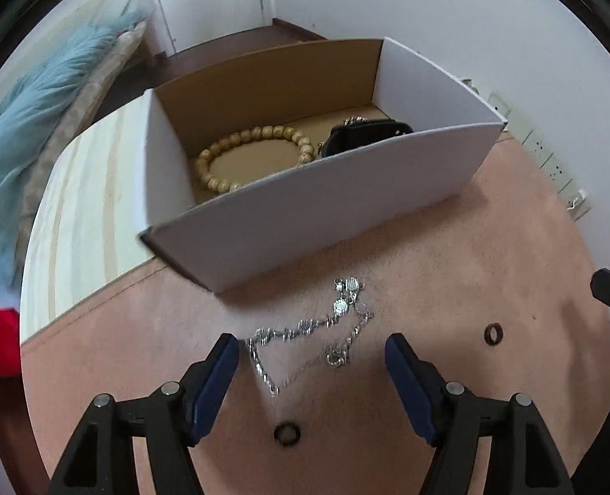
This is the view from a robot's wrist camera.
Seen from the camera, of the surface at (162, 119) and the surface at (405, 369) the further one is the surface at (162, 119).
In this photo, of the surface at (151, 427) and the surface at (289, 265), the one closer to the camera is the surface at (151, 427).
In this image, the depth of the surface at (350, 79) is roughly 17 cm.
